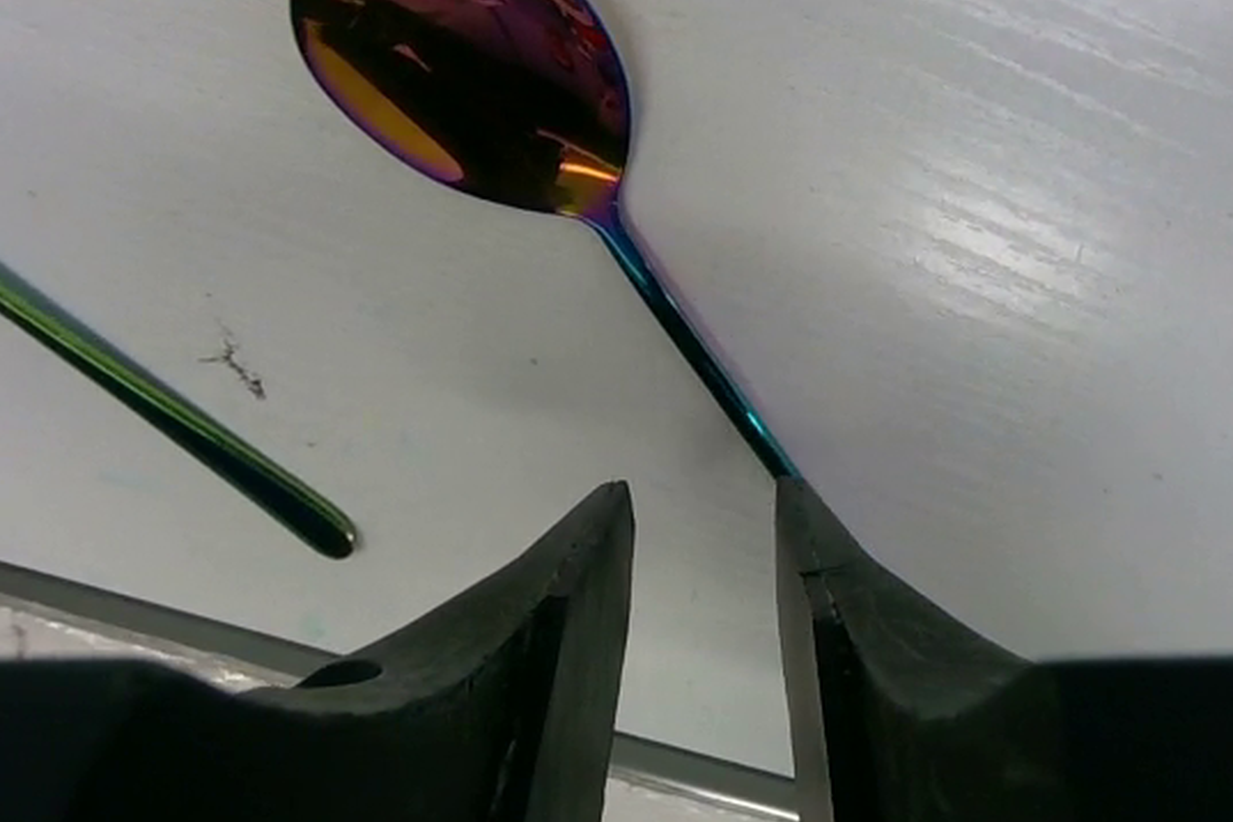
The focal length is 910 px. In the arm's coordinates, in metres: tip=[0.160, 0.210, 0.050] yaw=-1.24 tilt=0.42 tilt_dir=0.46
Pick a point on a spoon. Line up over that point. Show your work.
Spoon: pixel (467, 56)
Spot straight below the gripper: (715, 413)
Gap right in the image ≈ -0.035 m
Gap up in the image ≈ 0.067 m
Image right, in the arm's axes = (cos(yaw), sin(yaw)) = (cos(-1.24), sin(-1.24)) = (0.325, -0.946)
Image up, in the arm's axes = (-sin(yaw), cos(yaw)) = (0.946, 0.325)
Move = gap right × image right + gap up × image up = -0.035 × (0.325, -0.946) + 0.067 × (0.946, 0.325) = (0.052, 0.055) m
Target = tip + move = (0.160, 0.210) + (0.052, 0.055) = (0.212, 0.265) m
Distance to move = √(0.052² + 0.055²) = 0.076 m
Lined up already (within 0.02 m)? 0.076 ≥ 0.02, so no
